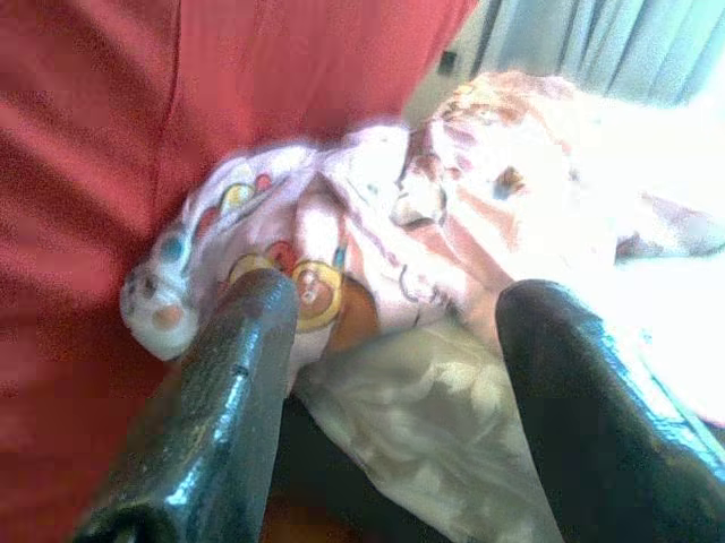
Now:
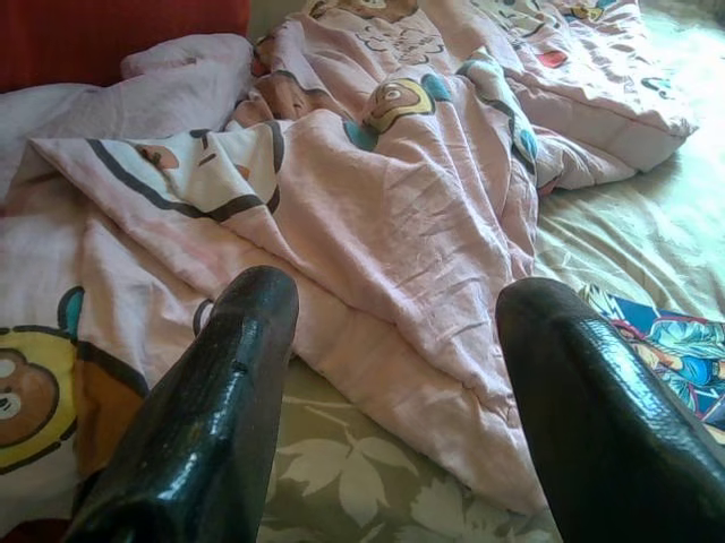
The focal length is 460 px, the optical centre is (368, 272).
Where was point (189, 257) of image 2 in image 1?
[395, 246]
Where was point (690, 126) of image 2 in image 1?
out of view
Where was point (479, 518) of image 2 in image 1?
hidden
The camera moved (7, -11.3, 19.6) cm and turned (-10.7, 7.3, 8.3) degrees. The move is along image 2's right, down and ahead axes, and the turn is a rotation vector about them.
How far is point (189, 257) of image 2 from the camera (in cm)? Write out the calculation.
In image 1: (395, 246)
Lens distortion: small
Corrected for the turn = (395, 246) rotated by (10.7, -7.3, -8.3) degrees = (326, 159)
Disparity in x = 326 − 189 = 137 px
Pixels from centre = 326 − 368 = -42 px
Depth = (focal length × move right − pixels from centre × move ahead) ÷ disparity = (460 × 7 − (-42) × 19.6) ÷ 137 = (3220 − (-823.2)) ÷ 137 = 4043.2 ÷ 137 = 29.5 cm
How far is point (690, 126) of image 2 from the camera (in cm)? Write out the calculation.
In image 1: out of view, so can't triangulate
Depth by eye ≈ 55.4 cm
